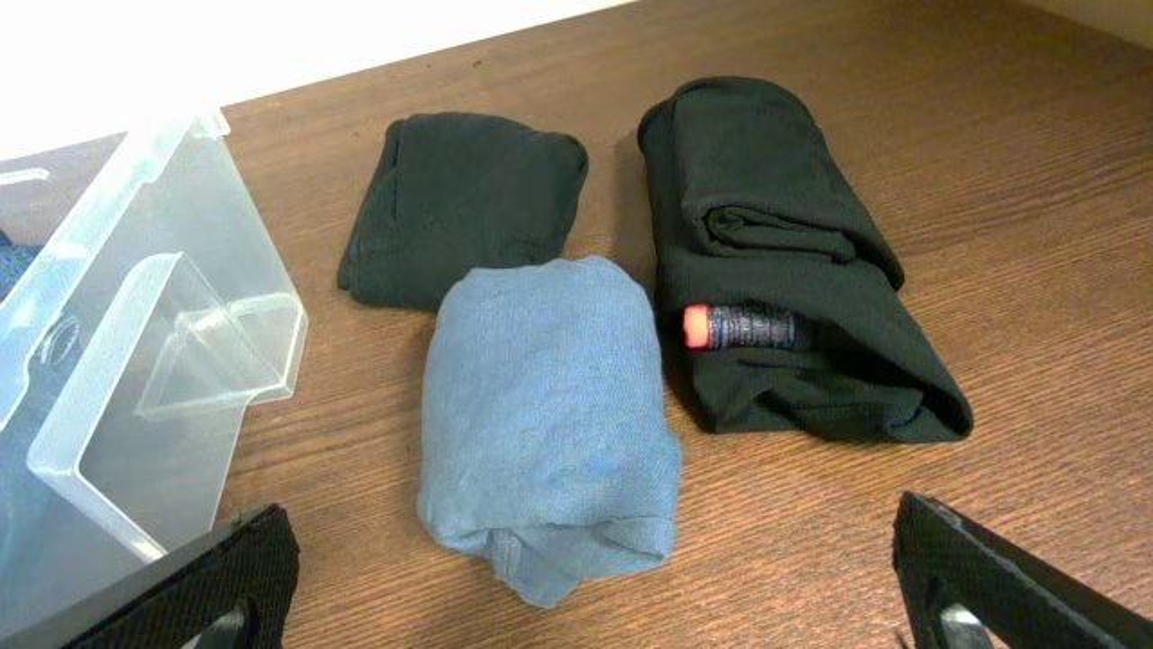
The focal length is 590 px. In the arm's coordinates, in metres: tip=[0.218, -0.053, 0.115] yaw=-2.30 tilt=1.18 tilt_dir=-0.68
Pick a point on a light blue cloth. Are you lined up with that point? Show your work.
Light blue cloth: pixel (550, 475)
Going straight down, the gripper lands: below the image
Error right in the image ≈ -0.016 m
Error up in the image ≈ 0.050 m
Image right, in the arm's axes = (cos(yaw), sin(yaw)) = (cos(-2.30), sin(-2.30)) = (-0.666, -0.746)
Image up, in the arm's axes = (-sin(yaw), cos(yaw)) = (0.746, -0.666)
Move = error right · image right + error up · image up = -0.016 · (-0.666, -0.746) + 0.050 · (0.746, -0.666) = (0.048, -0.021) m
New position = tip + move = (0.218, -0.053) + (0.048, -0.021) = (0.266, -0.074) m
Distance to move = √(0.048² + (-0.021)²) = 0.052 m
Lined up (within 0.02 m)? 0.052 ≥ 0.02, so no
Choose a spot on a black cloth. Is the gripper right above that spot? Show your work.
Black cloth: pixel (478, 179)
Going straight down, the gripper lands: below the image
Error right in the image ≈ -0.058 m
Error up in the image ≈ 0.220 m
Image right, in the arm's axes = (cos(yaw), sin(yaw)) = (cos(-2.30), sin(-2.30)) = (-0.666, -0.746)
Image up, in the arm's axes = (-sin(yaw), cos(yaw)) = (0.746, -0.666)
Move = error right · image right + error up · image up = -0.058 · (-0.666, -0.746) + 0.220 · (0.746, -0.666) = (0.203, -0.103) m
New position = tip + move = (0.218, -0.053) + (0.203, -0.103) = (0.421, -0.156) m
Distance to move = √(0.203² + (-0.103)²) = 0.228 m
Lined up (within 0.02 m)? 0.228 ≥ 0.02, so no
